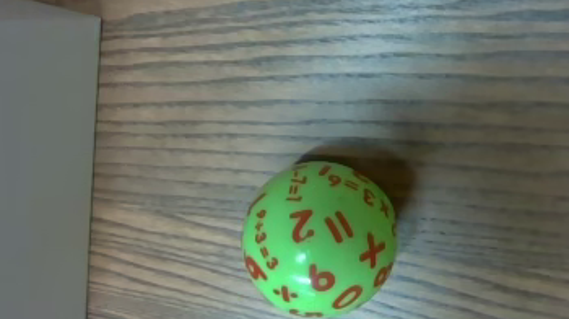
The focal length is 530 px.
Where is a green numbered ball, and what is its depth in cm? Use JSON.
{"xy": [321, 249], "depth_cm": 19.4}
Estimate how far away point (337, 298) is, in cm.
20.1
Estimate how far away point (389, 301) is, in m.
0.266
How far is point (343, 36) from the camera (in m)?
0.233
